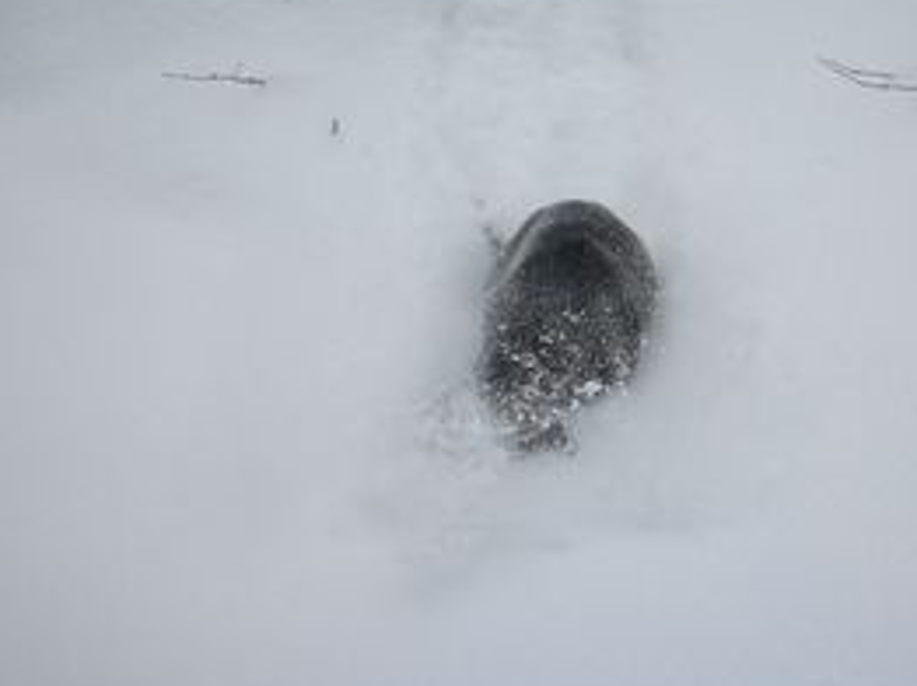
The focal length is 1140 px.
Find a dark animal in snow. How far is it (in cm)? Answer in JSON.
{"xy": [561, 320], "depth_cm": 210.0}
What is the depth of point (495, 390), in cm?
212.0
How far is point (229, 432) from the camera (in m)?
2.062
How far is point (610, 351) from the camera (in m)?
2.129
